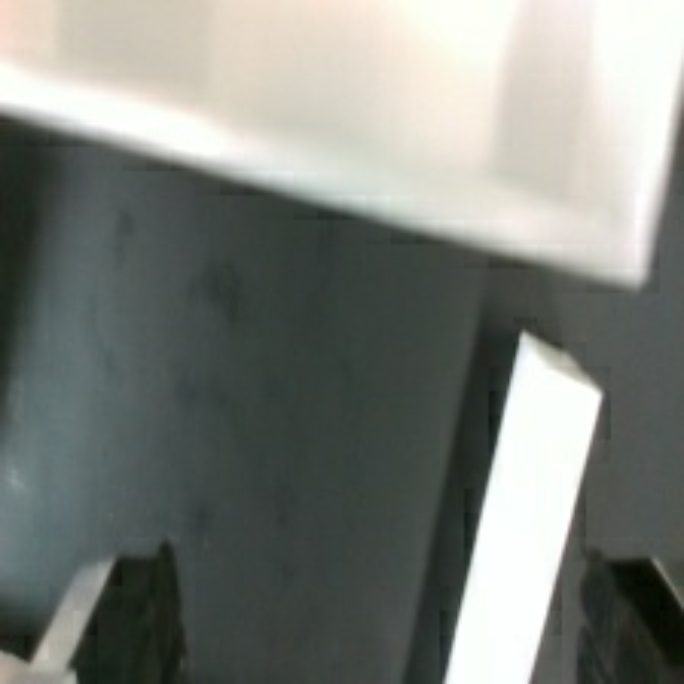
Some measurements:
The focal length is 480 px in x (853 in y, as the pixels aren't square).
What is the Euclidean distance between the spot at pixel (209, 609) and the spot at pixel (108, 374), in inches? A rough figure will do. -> 3 in
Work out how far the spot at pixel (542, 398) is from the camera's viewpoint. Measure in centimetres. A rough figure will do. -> 18 cm
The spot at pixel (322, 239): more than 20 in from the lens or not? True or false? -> False
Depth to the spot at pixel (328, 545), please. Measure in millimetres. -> 220 mm
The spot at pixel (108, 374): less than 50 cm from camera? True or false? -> True
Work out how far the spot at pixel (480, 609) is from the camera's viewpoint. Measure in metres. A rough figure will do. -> 0.20 m
